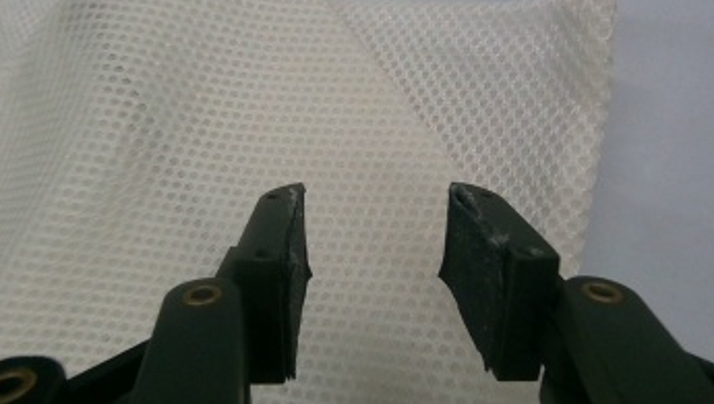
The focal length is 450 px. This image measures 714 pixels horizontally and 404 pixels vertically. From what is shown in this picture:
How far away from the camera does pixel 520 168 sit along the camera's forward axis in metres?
0.150

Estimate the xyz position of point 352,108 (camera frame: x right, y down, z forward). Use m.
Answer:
(-0.002, -0.036, 0.173)

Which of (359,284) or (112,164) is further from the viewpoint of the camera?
(112,164)

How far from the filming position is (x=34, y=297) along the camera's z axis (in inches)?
6.39

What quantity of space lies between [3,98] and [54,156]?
62mm

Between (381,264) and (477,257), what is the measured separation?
6.5 centimetres

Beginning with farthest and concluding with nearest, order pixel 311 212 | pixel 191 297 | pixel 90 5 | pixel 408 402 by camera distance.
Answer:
pixel 90 5
pixel 311 212
pixel 408 402
pixel 191 297

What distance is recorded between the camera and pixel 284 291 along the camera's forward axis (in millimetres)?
74

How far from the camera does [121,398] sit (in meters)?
0.063

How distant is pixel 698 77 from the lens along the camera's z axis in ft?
0.492

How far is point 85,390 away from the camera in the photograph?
61 millimetres

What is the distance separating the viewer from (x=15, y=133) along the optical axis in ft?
0.660

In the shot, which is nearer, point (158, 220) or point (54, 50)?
point (158, 220)

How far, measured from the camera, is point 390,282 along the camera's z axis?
5.72 inches

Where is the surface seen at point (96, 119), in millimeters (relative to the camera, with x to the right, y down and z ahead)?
(-105, -33, 180)

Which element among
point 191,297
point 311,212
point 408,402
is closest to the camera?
point 191,297

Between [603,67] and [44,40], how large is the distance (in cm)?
23.6

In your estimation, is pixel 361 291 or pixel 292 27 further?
pixel 292 27

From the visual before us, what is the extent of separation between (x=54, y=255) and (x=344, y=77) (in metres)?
0.130

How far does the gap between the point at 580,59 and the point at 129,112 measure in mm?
170

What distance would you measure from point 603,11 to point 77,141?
20.4 cm

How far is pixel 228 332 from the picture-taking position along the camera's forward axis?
0.204 ft

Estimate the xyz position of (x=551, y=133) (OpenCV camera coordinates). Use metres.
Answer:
(0.065, -0.023, 0.150)
